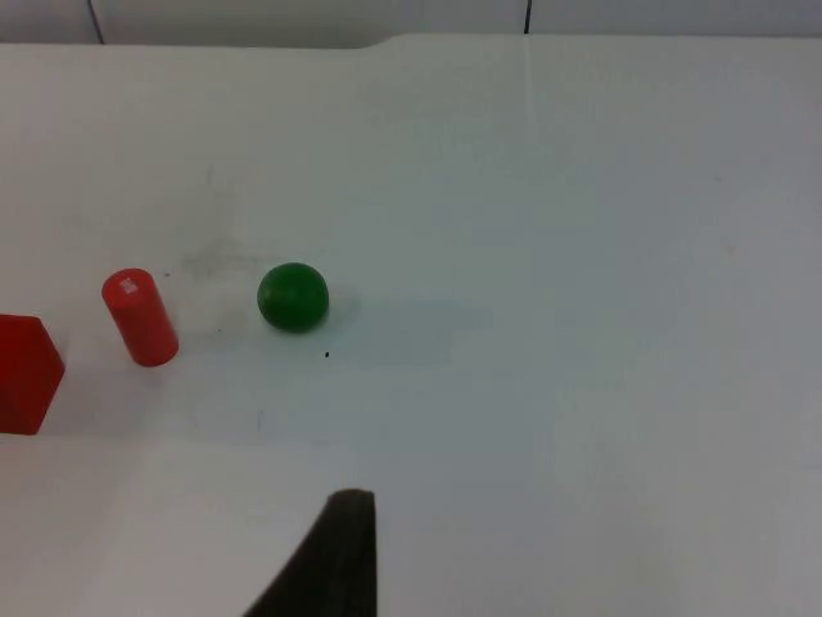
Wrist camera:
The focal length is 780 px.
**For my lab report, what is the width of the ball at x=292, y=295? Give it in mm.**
About 44 millimetres.

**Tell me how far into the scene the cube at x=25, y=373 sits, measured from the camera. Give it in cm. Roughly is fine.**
About 43 centimetres.

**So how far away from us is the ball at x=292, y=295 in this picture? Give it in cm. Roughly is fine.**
About 47 centimetres.

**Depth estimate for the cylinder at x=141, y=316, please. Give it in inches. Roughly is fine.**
About 18 inches.

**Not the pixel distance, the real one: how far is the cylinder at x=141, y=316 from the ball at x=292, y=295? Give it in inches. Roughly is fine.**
About 3 inches.

